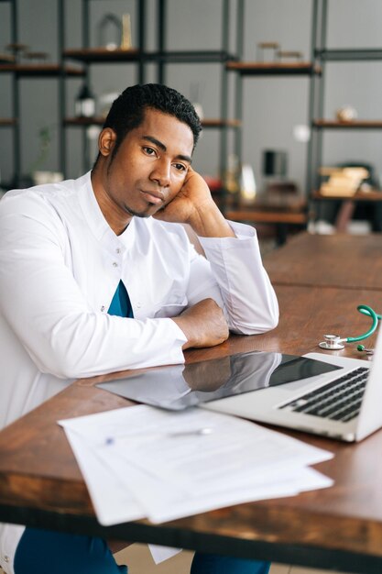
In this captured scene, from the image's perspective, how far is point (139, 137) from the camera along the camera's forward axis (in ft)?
4.83

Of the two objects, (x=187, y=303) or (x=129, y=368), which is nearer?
(x=129, y=368)

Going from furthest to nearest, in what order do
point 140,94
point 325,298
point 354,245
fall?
point 354,245, point 325,298, point 140,94

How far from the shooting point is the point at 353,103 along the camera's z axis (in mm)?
9070

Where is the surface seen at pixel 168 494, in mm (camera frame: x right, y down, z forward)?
(-23, 206, 709)

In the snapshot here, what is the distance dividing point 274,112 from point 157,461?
9047 mm

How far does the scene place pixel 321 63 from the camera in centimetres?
613

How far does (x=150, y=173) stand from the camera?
4.83 ft

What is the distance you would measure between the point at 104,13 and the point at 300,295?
8719 mm

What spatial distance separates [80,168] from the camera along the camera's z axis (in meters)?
9.90

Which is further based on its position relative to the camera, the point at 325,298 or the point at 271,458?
the point at 325,298

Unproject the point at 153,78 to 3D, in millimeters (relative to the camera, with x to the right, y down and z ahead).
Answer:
(-511, -2835, 9727)

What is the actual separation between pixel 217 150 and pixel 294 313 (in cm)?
804

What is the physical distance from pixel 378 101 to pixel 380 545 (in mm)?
8853

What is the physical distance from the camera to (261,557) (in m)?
0.71

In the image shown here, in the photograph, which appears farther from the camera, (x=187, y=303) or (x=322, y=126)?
(x=322, y=126)

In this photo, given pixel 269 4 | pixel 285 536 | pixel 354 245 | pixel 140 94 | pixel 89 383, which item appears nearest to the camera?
pixel 285 536

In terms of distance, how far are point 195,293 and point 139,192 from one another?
32cm

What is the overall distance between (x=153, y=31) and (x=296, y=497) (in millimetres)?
9678

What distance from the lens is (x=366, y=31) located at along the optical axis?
8.97 metres

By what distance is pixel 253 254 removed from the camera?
158 cm

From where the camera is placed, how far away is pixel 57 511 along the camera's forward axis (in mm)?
764

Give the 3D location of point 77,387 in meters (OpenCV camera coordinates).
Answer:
(-0.17, 0.15, 1.10)
